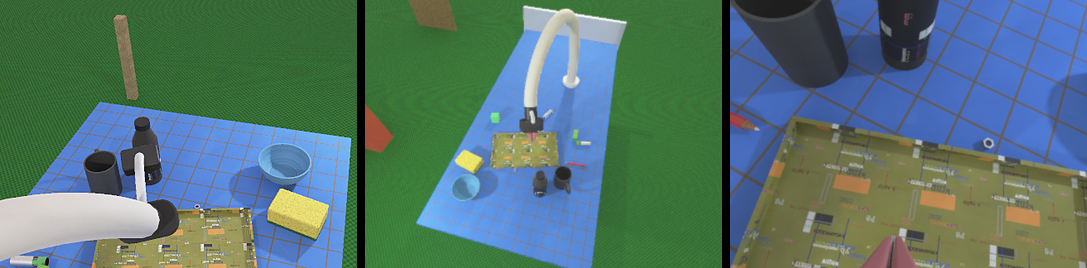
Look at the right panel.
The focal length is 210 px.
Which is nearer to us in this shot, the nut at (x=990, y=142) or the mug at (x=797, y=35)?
mug

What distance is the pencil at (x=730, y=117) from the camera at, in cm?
19

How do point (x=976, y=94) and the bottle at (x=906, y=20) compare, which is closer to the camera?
bottle at (x=906, y=20)

